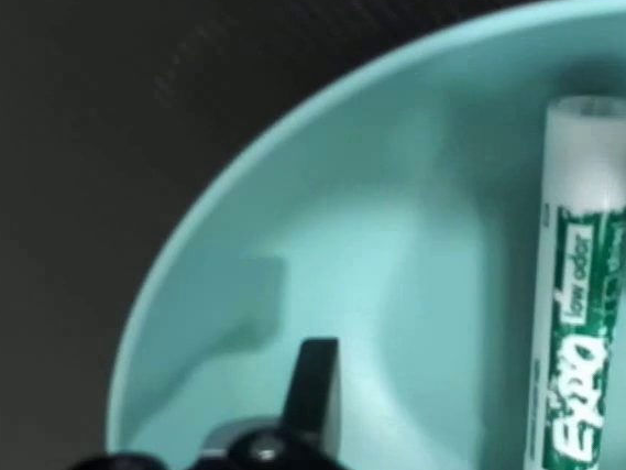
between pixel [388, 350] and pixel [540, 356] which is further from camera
It's pixel [388, 350].
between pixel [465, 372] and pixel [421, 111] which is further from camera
It's pixel [465, 372].
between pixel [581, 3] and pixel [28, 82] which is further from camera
It's pixel [28, 82].
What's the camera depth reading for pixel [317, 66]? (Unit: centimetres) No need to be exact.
Somewhere near 17 cm.
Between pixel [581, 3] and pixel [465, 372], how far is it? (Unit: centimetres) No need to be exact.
Just about 11 cm.
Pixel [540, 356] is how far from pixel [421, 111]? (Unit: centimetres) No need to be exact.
roughly 6 cm
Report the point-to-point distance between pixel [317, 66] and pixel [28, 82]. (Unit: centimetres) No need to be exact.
About 6 cm.
